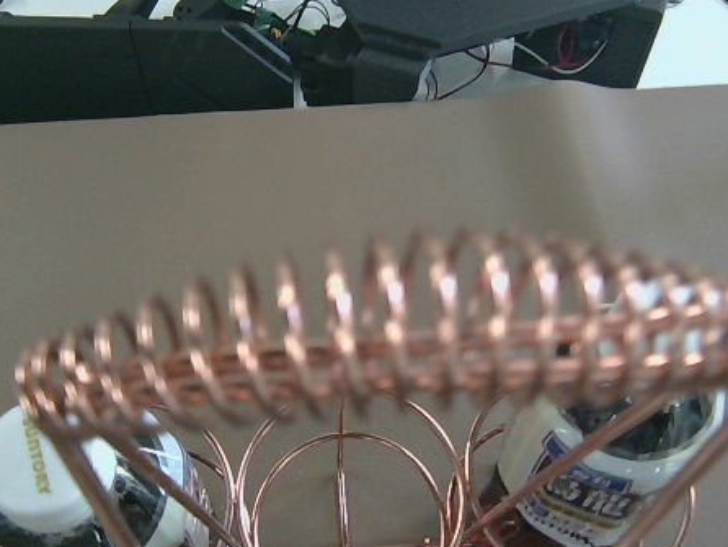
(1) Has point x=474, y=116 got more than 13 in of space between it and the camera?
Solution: yes
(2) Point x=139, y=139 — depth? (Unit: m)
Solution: 0.512 m
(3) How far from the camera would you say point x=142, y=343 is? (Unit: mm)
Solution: 90 mm
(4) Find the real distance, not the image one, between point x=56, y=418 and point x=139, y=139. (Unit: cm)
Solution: 45.3 cm
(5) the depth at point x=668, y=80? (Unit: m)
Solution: 0.714 m
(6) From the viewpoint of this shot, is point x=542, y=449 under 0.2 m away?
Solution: no
